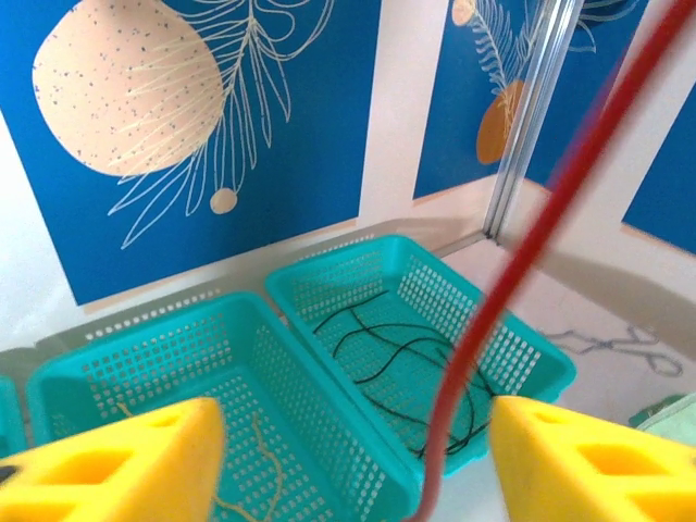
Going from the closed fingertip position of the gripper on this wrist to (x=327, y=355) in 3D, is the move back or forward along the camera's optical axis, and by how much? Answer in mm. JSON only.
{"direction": "forward", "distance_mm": 398}

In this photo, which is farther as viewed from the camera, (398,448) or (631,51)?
(631,51)

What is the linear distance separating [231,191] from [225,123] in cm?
8.7

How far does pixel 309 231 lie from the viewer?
2.159 ft

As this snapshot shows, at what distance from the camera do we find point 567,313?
74.9cm

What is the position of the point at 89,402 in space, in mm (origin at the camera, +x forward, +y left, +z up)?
(482, 295, -162)

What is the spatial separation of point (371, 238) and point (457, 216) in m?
0.240

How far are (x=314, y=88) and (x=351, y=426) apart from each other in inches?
15.76

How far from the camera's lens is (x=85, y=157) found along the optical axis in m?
0.419

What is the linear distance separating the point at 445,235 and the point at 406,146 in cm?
27.6

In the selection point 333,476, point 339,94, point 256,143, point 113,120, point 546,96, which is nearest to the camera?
point 113,120

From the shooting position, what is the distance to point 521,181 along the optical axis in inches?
35.66

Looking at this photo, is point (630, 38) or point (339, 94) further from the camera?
point (630, 38)

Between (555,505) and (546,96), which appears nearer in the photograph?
(555,505)

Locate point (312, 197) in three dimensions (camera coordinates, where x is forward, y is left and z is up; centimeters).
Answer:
(62.7, 5.3, 9.2)

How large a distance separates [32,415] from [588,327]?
777mm

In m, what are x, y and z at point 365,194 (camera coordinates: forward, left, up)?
(0.693, -0.028, 0.107)

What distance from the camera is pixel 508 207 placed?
0.943 metres

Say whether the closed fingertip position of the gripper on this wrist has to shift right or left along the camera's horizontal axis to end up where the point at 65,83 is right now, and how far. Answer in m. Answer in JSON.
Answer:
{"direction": "left", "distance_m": 0.255}

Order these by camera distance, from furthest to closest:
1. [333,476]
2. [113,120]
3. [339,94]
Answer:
[339,94] → [333,476] → [113,120]

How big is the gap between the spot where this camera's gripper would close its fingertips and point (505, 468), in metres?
0.032

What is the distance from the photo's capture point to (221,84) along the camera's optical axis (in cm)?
46.4

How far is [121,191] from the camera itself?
1.499 ft

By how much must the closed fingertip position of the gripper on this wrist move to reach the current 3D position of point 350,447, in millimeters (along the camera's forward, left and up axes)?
(338, -1, -154)

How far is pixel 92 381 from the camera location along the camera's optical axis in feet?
1.574

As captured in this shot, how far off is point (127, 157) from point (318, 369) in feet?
0.992

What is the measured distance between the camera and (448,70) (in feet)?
2.169
